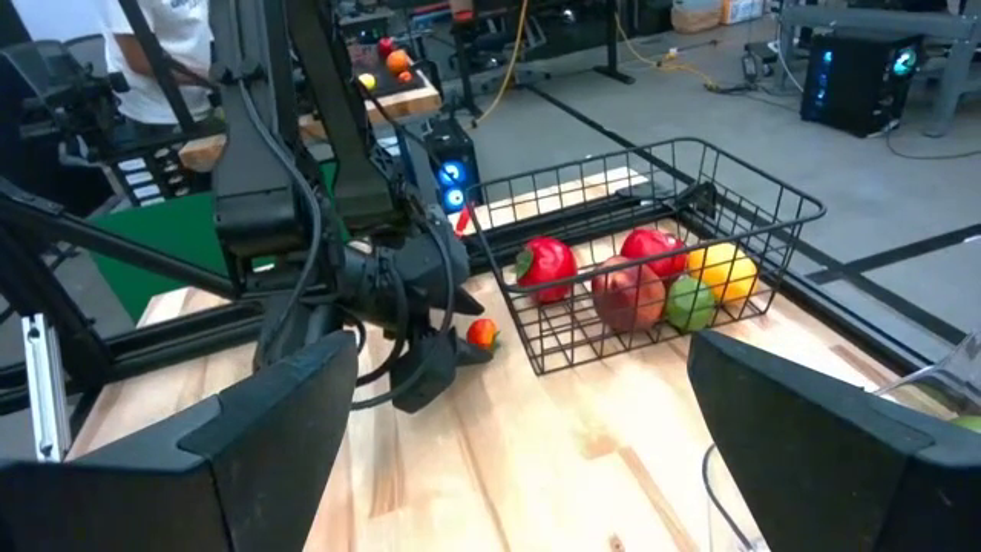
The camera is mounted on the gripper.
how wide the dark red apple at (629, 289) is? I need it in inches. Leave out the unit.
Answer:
2.6
